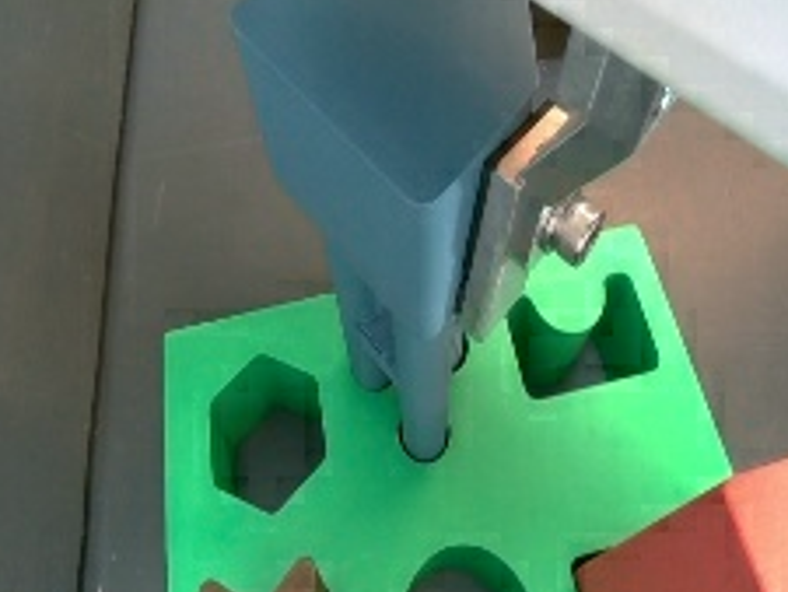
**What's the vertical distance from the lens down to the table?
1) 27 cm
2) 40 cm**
1

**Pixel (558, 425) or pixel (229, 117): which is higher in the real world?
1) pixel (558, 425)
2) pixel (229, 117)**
1

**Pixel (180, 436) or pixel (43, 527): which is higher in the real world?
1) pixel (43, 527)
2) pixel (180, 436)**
2

